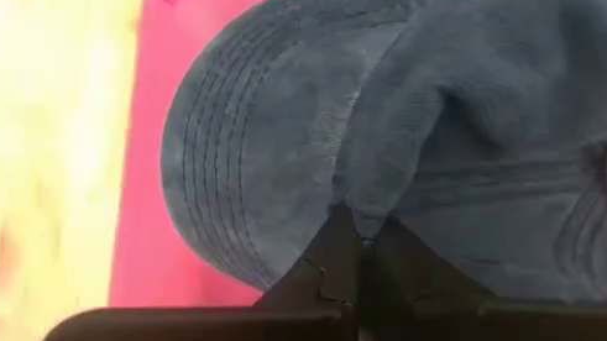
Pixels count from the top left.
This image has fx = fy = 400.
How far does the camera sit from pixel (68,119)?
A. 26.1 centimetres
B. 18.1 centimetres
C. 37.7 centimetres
A
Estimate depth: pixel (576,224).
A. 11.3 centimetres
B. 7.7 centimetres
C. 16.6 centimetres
A
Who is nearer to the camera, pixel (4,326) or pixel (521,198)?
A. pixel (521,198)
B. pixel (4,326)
A
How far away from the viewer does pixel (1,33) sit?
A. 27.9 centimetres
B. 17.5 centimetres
A
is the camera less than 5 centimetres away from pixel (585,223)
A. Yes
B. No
B
